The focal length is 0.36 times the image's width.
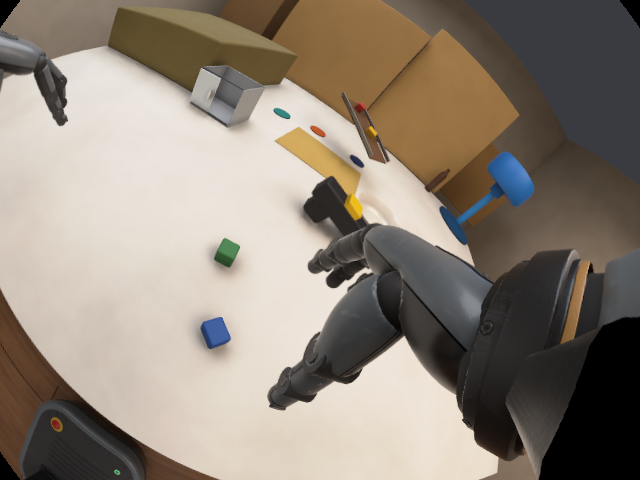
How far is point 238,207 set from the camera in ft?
1.562

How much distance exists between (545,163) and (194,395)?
4.099m

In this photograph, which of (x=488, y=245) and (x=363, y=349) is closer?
(x=363, y=349)

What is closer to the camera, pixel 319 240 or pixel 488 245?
pixel 319 240

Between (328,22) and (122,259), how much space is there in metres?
1.647

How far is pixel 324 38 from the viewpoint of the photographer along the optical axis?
1097 millimetres

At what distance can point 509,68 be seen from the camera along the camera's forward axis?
5.297ft

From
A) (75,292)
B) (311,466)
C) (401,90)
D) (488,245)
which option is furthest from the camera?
(488,245)

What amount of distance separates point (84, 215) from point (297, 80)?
5.017 ft

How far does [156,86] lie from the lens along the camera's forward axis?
53.5 centimetres

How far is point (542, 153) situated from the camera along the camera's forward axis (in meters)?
2.061

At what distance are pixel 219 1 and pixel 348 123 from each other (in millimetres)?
2699

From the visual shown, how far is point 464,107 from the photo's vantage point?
119.5 cm

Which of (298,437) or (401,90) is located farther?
(401,90)

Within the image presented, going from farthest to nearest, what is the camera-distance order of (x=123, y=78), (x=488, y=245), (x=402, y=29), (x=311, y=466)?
(x=488, y=245), (x=402, y=29), (x=123, y=78), (x=311, y=466)

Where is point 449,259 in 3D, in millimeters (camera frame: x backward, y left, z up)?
(-75, -47, -7)

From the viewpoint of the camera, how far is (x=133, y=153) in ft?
1.225

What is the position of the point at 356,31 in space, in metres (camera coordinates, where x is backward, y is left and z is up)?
(-1.022, -0.229, 1.309)

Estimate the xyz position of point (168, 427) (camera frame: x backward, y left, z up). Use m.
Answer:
(-0.185, 0.199, -0.246)

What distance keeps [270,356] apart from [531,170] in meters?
3.929

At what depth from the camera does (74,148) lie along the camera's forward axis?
27.2cm

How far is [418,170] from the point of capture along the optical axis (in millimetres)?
1596

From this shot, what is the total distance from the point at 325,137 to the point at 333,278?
36.87 inches
